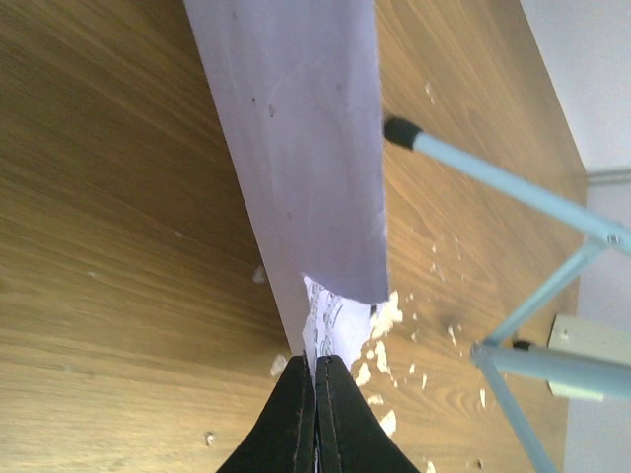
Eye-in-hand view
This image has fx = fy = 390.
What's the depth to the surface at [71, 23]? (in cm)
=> 14.2 cm.
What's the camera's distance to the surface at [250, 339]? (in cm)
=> That's 20.0 cm.
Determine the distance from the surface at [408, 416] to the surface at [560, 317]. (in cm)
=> Estimated: 45.0 cm.
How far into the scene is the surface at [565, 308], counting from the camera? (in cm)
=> About 67.8 cm from the camera.
